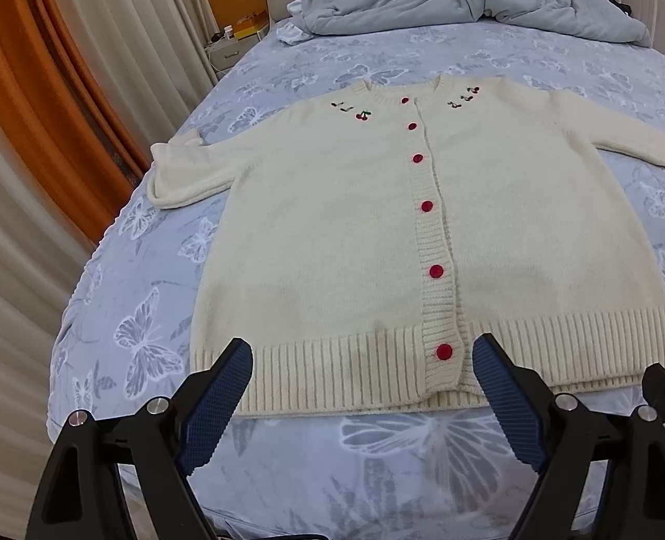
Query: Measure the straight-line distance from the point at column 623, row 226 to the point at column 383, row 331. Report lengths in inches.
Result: 11.4
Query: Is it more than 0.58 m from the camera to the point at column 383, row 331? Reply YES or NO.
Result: NO
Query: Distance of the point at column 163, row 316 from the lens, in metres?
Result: 0.342
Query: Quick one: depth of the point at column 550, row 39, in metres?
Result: 0.602
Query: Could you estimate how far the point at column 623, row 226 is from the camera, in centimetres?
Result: 23.5
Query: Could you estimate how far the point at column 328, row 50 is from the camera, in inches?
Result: 30.1
